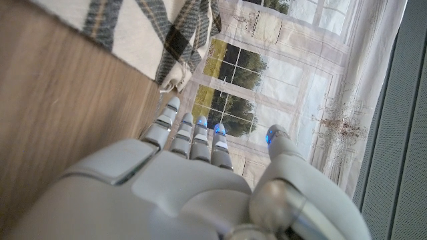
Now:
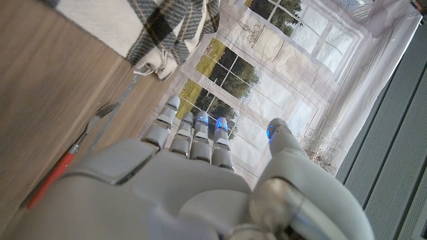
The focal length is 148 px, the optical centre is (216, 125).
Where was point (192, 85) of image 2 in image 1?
[204, 90]
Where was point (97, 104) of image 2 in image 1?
[139, 129]
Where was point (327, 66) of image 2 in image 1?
[331, 30]
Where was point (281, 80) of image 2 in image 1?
[289, 58]
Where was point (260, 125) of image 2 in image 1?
[279, 109]
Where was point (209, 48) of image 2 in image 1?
[212, 49]
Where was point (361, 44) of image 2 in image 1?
out of view
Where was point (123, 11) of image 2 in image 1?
[150, 37]
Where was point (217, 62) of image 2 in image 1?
[222, 60]
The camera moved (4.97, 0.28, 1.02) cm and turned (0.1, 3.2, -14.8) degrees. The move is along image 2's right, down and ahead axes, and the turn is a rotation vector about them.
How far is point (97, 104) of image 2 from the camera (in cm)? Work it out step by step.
Match in image 1: (139, 129)
Lens distortion: small
With the camera's turn undone = (139, 129) rotated by (-0.1, -3.2, 14.8) degrees = (130, 108)
Parallax in x = 130 − 97 = 33 px
Pixels from centre = 130 − 216 = -86 px
Depth = (focal length × move right − pixels from centre × move ahead) / parallax = (148 × 4.97 − (-86) × 1.02) / 33 = (735.56 − (-87.72)) / 33 = 823.28 / 33 = 24.9 cm
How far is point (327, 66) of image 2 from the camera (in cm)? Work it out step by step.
Match in image 1: (331, 30)
Lens distortion: small, but non-square pixels can throw off triangulation
Depth by eye ≈ 68.2 cm
